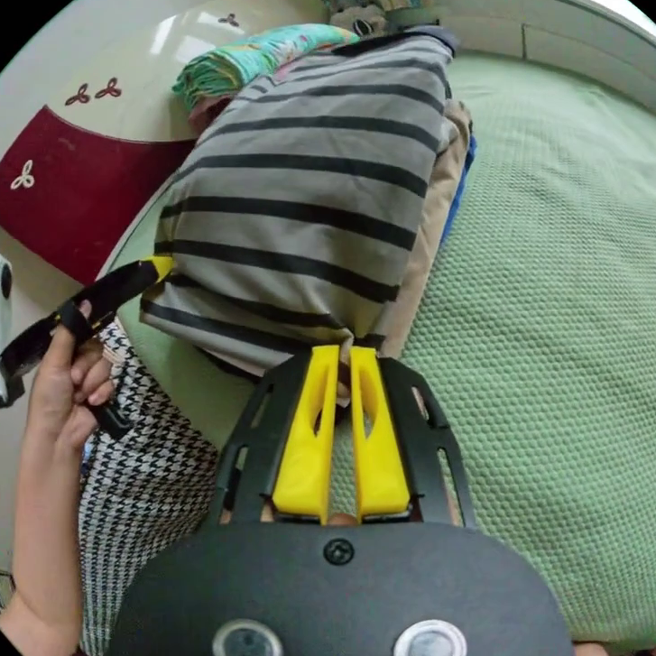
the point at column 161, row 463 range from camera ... 0.490 meters
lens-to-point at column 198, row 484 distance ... 0.571 meters
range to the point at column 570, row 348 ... 0.152 meters
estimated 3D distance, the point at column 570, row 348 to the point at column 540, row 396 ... 0.053 meters
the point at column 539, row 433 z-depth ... 0.140 meters
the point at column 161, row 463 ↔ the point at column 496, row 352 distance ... 0.708 meters
